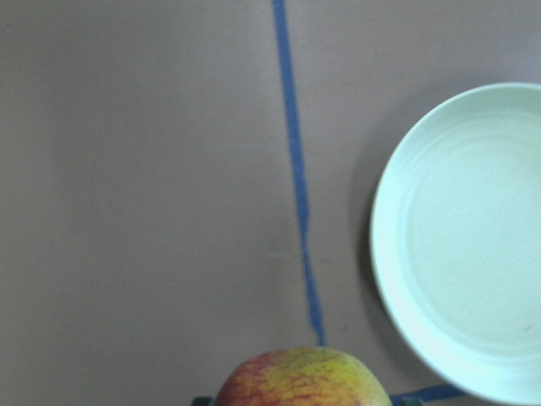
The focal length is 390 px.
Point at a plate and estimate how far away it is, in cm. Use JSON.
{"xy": [455, 226], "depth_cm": 30.3}
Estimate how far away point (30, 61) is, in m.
0.308
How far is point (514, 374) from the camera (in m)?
0.281
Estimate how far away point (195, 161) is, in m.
0.305
